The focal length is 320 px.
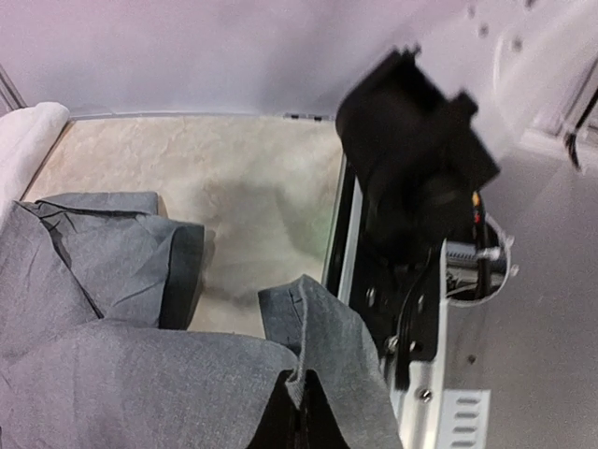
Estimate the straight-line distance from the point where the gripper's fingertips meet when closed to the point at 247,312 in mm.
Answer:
150

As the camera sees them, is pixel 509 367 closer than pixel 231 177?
Yes

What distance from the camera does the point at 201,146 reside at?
34.8 cm

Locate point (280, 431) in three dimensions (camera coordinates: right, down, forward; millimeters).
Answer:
(-4, 47, 60)

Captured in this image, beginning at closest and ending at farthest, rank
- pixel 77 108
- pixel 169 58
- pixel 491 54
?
pixel 491 54 < pixel 169 58 < pixel 77 108

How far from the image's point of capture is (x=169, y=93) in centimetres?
41.6

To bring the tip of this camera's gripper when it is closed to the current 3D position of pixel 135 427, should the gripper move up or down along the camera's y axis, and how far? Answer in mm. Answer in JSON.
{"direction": "down", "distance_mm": 82}

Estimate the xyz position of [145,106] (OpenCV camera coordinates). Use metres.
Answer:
(-0.241, -0.180, 0.446)

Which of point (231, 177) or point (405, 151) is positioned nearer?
point (405, 151)

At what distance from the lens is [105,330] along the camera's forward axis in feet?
0.627

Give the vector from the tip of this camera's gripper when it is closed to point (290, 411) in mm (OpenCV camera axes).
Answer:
(-2, -6, -24)

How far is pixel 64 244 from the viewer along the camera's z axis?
0.255 m

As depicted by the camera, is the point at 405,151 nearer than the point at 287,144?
Yes

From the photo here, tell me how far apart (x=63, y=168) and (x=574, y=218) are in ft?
2.092

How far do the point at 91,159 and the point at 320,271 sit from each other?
13.25 inches

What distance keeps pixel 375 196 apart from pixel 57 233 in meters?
0.307

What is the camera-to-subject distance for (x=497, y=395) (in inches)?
7.01

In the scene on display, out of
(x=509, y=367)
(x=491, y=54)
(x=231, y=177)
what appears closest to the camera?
(x=491, y=54)

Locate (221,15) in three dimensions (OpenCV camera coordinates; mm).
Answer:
(-86, -235, 310)

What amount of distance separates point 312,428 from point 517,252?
26.7 centimetres

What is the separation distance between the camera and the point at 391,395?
191mm

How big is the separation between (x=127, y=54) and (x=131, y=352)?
1.309 feet

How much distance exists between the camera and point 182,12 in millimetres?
310

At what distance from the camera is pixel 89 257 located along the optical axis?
0.813 feet

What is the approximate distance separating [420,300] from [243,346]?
5.23 inches

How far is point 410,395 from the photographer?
0.189 meters

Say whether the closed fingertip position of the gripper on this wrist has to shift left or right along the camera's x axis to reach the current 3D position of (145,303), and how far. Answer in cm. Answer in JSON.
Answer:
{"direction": "left", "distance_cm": 11.0}
